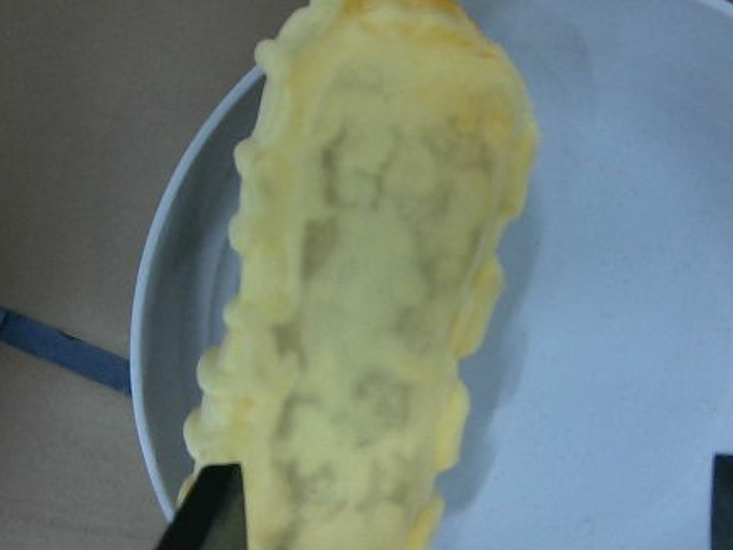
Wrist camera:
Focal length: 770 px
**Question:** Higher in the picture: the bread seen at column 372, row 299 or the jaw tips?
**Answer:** The bread seen at column 372, row 299

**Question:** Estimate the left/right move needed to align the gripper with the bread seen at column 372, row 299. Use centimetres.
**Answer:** Left 2.1 cm

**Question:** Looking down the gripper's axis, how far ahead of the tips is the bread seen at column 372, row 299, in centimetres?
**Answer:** About 1.1 cm

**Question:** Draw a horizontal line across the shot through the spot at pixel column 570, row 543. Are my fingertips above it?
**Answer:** Yes

